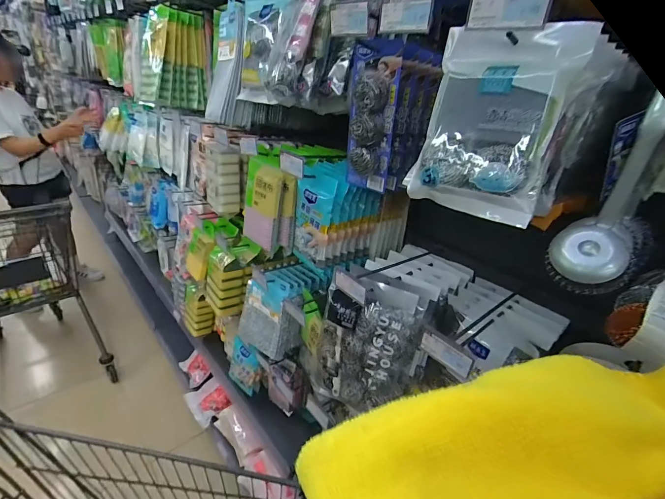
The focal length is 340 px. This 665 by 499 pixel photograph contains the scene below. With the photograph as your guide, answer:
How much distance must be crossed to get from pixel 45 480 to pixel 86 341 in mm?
1773

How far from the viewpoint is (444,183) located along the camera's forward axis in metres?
0.398

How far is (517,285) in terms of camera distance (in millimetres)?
737

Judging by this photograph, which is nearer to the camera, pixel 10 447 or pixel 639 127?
pixel 639 127

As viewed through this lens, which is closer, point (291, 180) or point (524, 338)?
point (524, 338)

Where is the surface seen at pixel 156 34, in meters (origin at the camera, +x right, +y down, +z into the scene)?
(-0.579, -0.706, 1.106)

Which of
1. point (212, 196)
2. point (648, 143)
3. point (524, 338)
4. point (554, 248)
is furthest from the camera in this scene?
point (212, 196)

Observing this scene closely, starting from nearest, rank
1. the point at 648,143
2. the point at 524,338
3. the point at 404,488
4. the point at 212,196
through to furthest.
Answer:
the point at 404,488 → the point at 648,143 → the point at 524,338 → the point at 212,196

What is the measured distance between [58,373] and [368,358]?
239.5cm

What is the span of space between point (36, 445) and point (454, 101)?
0.966 meters

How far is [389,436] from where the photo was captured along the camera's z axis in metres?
0.101

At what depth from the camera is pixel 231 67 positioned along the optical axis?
0.793 meters

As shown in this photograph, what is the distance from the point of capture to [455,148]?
38.2 cm

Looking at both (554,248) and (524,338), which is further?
(524,338)

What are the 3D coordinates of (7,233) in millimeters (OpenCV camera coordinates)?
(-1272, -62, 1316)

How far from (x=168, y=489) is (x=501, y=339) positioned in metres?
0.750

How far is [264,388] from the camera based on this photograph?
3.677ft

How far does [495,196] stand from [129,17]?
1.670 meters

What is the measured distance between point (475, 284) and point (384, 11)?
53.6 centimetres

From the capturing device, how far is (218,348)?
1.308 metres

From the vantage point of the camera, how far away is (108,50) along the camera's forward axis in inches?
64.90

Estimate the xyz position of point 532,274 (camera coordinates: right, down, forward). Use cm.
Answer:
(39.0, 5.0, 65.7)

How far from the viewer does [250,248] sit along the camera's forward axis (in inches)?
41.99
